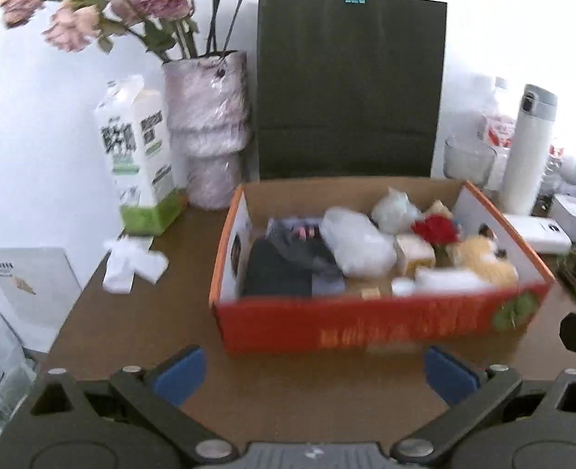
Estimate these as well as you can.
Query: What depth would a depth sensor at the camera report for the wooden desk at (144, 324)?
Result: I'd estimate 346 mm.
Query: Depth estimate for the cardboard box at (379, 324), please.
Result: The cardboard box at (379, 324) sits about 282 mm away.
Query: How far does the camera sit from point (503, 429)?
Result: Somewhere near 53 mm.
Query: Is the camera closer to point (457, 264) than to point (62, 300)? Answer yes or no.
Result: Yes
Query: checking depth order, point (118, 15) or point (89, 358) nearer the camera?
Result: That would be point (89, 358).
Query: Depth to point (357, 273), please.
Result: It's 369 mm away.
